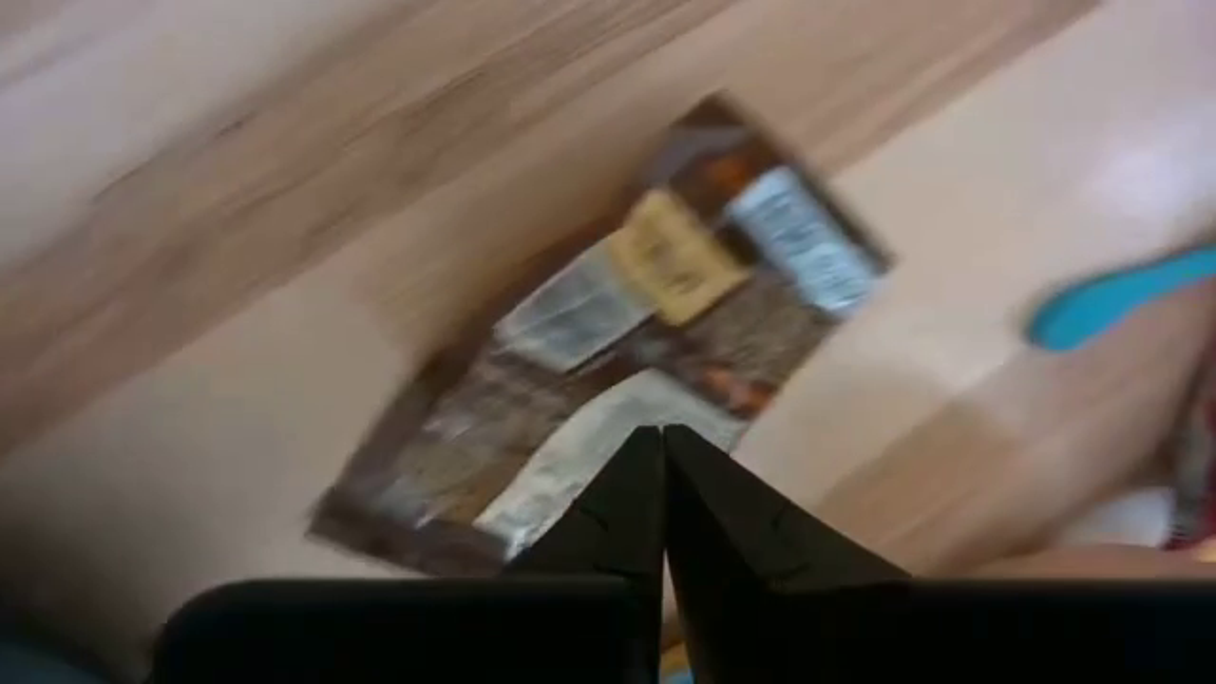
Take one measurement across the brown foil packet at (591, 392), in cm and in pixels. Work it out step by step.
Actual span ~ 12.3 cm
Endpoints: (410, 567), (810, 182)
Apparent span = sqrt((810 - 410)**2 + (567 - 182)**2) = 555 px
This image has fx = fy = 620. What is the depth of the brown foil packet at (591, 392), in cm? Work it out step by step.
Distance = focal length * actual span / apparent span = 620 * 12.3 / 555 = 13.7 cm
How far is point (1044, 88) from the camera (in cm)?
15.0
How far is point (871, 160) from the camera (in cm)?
14.2
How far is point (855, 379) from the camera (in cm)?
17.0
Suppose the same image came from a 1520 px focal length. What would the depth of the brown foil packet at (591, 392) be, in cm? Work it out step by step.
Distance = focal length * actual span / apparent span = 1520 * 12.3 / 555 = 33.7 cm
